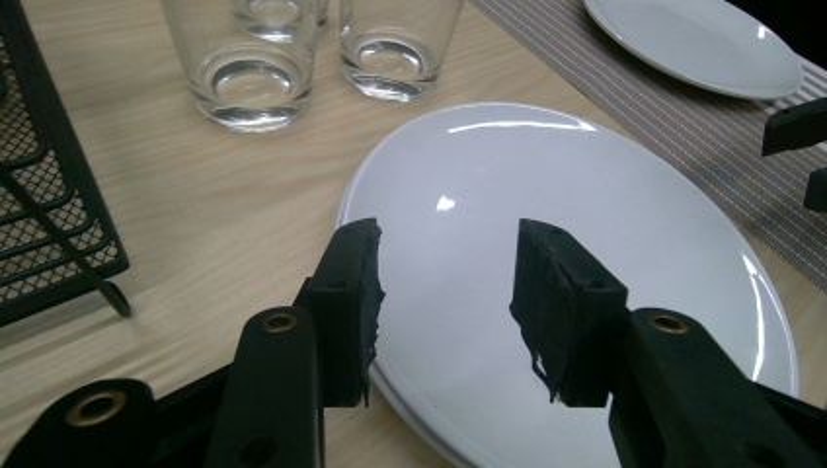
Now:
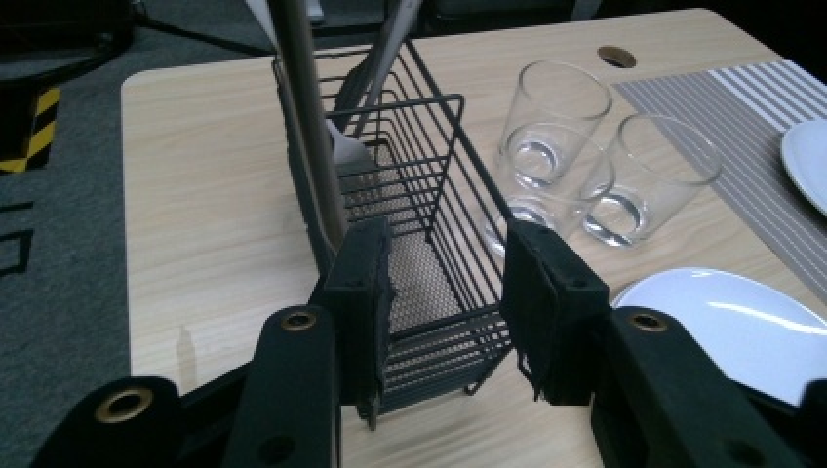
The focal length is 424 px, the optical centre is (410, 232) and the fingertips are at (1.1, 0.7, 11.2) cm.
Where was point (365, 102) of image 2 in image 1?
out of view
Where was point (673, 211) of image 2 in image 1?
[447, 37]
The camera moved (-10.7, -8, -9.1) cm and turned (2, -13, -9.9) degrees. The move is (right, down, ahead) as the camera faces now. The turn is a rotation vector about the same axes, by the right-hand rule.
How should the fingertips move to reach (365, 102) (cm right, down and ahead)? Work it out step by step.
In image 1: out of view, so can't triangulate
Estimated depth ≈ 26.9 cm
Right of the camera = (x - centre x) * depth / focal length = (365 - 410) * 26.9 / 424 = -2.9 cm
Down from the camera = (y - centre y) * depth / focal length = (102 - 232) * 26.9 / 424 = -8.2 cm
From the fingertips = (right, down, depth) - fingertips = (-2.9, -8.2, 26.9) - (1.1, 0.7, 11.2) = (-4.0, -8.9, 15.7) cm
Between the fingers? no
